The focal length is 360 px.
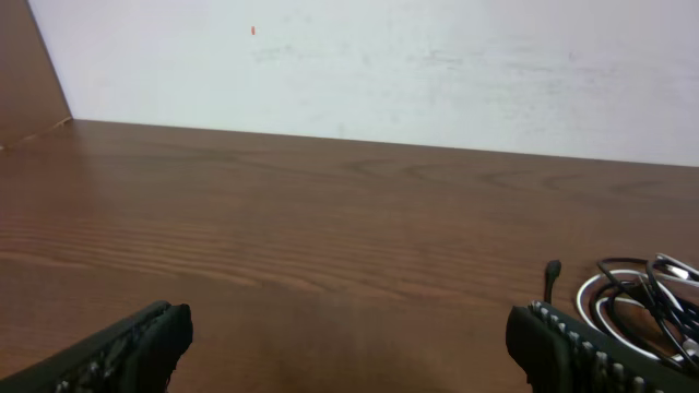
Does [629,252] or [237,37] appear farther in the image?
[237,37]

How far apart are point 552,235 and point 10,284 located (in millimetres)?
542

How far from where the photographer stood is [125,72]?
0.586m

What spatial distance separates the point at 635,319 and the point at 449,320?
16.9 centimetres

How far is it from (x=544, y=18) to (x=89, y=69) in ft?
2.368

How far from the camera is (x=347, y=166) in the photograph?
1.733ft

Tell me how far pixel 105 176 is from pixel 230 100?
22.3 centimetres

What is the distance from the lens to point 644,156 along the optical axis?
1.943ft

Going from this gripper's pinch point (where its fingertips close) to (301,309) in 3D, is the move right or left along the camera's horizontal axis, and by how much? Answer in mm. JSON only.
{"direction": "left", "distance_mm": 42}

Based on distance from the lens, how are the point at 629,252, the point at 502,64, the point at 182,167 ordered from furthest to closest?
the point at 502,64 > the point at 182,167 > the point at 629,252

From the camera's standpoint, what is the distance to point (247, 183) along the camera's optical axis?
0.472 m

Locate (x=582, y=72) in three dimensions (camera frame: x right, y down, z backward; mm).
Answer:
(348, -188, -532)

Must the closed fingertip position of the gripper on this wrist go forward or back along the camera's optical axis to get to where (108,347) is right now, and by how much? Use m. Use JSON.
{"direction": "back", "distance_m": 0.026}

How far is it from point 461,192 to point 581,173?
22.8 cm

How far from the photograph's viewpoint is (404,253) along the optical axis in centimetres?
37.0

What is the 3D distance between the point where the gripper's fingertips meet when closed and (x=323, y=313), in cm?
21.5

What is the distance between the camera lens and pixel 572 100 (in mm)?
555

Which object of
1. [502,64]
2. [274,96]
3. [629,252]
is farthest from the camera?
[274,96]

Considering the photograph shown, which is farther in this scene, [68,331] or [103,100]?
[103,100]

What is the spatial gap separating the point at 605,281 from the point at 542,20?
36.9 centimetres

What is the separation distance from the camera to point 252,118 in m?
0.609

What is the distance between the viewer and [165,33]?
0.550 m

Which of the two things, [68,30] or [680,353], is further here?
[68,30]

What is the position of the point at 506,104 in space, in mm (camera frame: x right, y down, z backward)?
(246, -148, -565)

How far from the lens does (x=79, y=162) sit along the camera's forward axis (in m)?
0.498

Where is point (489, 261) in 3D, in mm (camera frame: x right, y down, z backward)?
(142, 67, -366)

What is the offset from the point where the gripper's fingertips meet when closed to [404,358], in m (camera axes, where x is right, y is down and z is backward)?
(0.040, 0.089, -0.172)
